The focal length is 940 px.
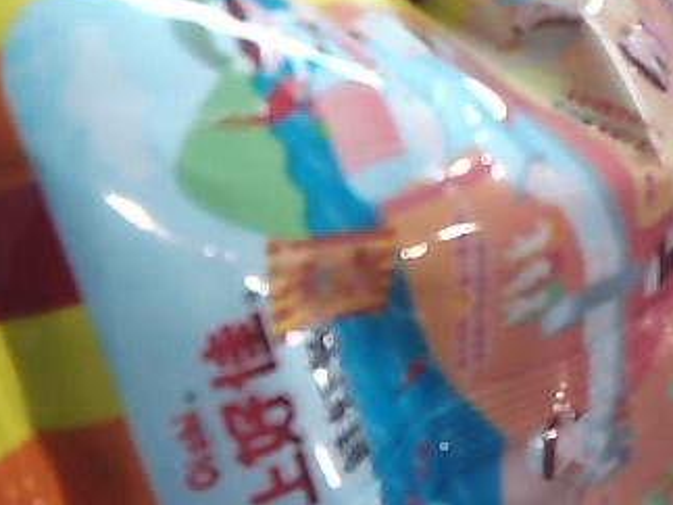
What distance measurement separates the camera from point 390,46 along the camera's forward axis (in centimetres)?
9.7

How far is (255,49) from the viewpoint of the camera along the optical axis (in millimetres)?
82

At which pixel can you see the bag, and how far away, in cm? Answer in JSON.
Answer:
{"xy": [371, 301], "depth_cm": 8.7}

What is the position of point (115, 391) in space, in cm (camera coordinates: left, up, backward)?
(1.7, -1.1, -7.5)

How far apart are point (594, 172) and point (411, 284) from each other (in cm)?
3.0

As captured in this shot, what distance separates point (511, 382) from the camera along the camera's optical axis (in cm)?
10.2

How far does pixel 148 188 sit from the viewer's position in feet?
0.241

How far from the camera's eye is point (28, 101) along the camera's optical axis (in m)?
0.068

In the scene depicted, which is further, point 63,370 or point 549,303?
point 549,303

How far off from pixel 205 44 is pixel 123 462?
0.113 ft

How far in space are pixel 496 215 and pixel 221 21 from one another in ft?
0.112

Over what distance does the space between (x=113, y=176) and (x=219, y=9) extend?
1.9 centimetres

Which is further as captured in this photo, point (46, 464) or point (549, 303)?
point (549, 303)

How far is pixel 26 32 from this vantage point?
0.068m

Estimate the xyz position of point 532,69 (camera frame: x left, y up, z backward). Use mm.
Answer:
(-24, 23, -116)

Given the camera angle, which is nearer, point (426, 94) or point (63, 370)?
point (63, 370)

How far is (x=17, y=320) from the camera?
0.073 meters

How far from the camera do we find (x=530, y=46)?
11.7 centimetres
